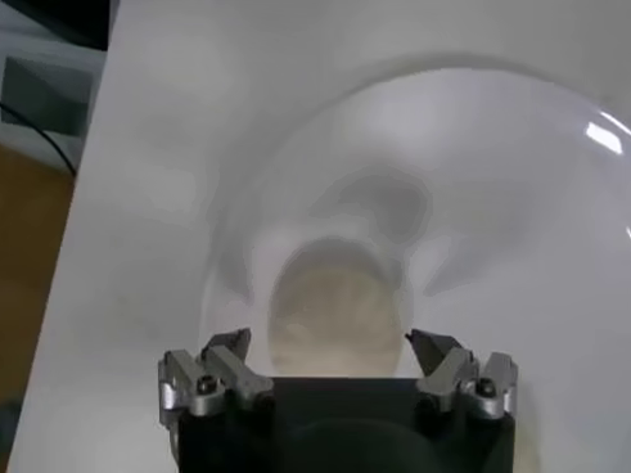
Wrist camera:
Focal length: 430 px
**How far away does the plate near column 566, row 258 sit from the point where this was shot (centimetres)?**
The plate near column 566, row 258 sits about 27.0 centimeters away.

**Say the depth of the spot at pixel column 222, row 228. (in centimetres)**
About 24.7 centimeters.

**Figure out whether the spot at pixel column 478, row 324 or the spot at pixel column 240, row 453 is nearer the camera.**
The spot at pixel column 240, row 453 sits closer.

**Work out how far the spot at pixel column 159, row 167 is from the camera's viewpoint. (in centimetres)**
Around 27.3 centimeters.

